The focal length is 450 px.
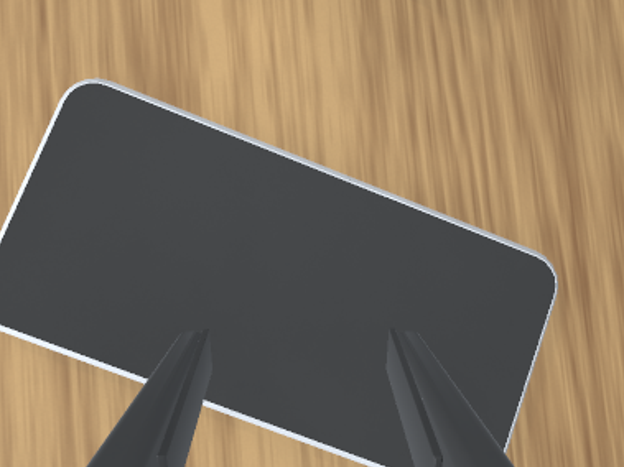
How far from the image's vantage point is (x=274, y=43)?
0.447ft

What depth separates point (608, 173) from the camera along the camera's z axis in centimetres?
14.8

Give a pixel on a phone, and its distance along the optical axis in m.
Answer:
(257, 272), 0.124 m

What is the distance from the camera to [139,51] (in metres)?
0.131

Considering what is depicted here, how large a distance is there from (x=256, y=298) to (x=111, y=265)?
0.132 feet

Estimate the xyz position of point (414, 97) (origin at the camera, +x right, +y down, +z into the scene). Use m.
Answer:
(0.032, -0.042, 0.141)

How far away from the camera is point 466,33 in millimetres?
144

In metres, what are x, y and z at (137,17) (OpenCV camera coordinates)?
(-0.053, -0.065, 0.132)

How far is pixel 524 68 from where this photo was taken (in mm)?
146

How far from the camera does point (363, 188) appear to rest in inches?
5.08

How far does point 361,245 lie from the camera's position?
12.8 cm

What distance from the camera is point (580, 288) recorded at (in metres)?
0.145

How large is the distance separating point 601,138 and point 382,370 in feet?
0.337
